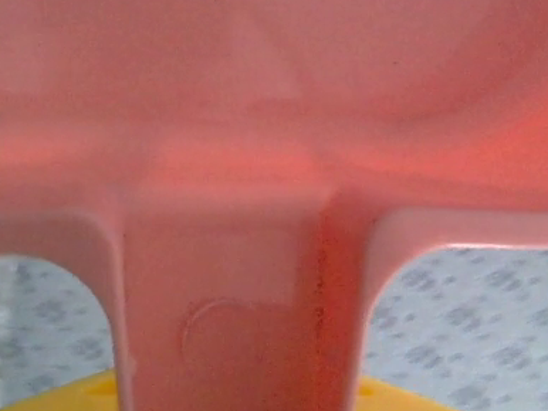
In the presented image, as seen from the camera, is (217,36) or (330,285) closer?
(330,285)

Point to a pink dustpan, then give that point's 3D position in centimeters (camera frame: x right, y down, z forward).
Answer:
[209, 13], at (-1.0, -2.9, 8.3)

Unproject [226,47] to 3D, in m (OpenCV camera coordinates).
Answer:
(-0.007, -0.024, 0.085)

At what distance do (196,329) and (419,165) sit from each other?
3.9 cm

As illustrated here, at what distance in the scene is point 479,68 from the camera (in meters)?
0.089

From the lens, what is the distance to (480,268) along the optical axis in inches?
35.63

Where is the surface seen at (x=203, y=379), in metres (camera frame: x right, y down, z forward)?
(-0.008, 0.019, 0.062)

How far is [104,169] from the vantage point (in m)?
0.070

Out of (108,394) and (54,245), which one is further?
(108,394)

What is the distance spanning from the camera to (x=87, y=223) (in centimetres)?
5.2

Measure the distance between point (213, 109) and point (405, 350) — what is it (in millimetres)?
847

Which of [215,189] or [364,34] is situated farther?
[364,34]

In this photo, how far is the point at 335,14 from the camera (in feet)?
0.283

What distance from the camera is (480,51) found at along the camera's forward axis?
0.291 feet

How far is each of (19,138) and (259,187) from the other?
4.1cm

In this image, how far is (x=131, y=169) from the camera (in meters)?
0.071

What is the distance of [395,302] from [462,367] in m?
0.133

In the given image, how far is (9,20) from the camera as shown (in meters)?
0.078
